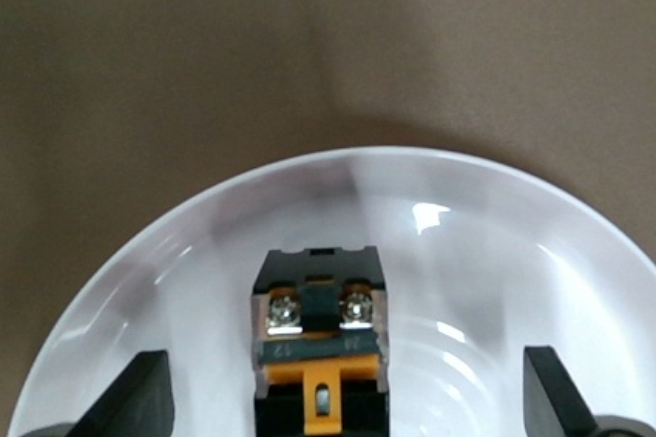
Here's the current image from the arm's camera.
**Question:** Checking alignment with the plate at 500,263: does the arm go left or right?
1. left
2. right
**Answer:** 2

